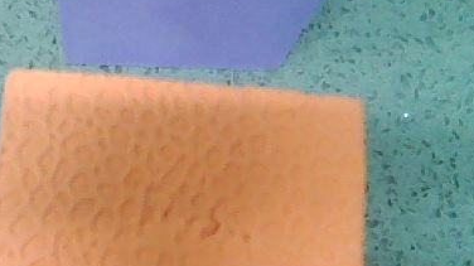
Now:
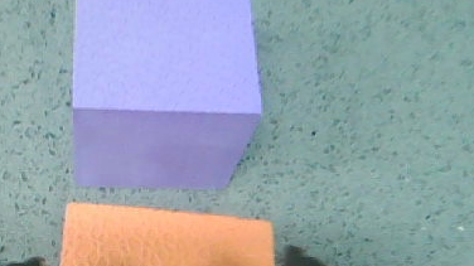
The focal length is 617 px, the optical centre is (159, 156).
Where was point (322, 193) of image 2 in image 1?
[416, 77]
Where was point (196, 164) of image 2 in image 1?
[241, 28]
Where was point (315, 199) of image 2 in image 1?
[407, 86]
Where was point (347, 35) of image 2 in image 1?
out of view
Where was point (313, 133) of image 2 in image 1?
out of view
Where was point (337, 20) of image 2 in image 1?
out of view
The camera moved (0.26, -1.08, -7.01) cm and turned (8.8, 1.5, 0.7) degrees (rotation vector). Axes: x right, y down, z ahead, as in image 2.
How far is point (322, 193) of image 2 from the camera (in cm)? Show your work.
In image 1: (416, 77)
Lens distortion: small
Without the rotation = (416, 77) rotated by (-8.8, -1.5, -0.7) degrees = (395, 170)
Parallax in x = 395 - 322 = 73 px
Pixels from centre = 395 - 159 = 236 px
Depth = (focal length · move right - pixels from centre · move ahead) / parallax = (617 · 0.26 - 236 · (-7.01)) / 73 = (160.42 - (-1654.36)) / 73 = 1814.78 / 73 = 24.9 cm
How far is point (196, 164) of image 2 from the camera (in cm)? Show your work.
In image 1: (241, 28)
Lens distortion: small
Without the rotation = (241, 28) rotated by (-8.8, -1.5, -0.7) degrees = (222, 124)
Parallax in y = 124 - 164 = -40 px
Pixels from centre = 124 - 156 = -32 px
Depth = (focal length · move down - pixels from centre · move ahead) / parallax = (617 · (-1.08) - (-32) · (-7.01)) / (-40) = (-666.36 - 224.32) / (-40) = -890.68 / (-40) = 22.3 cm
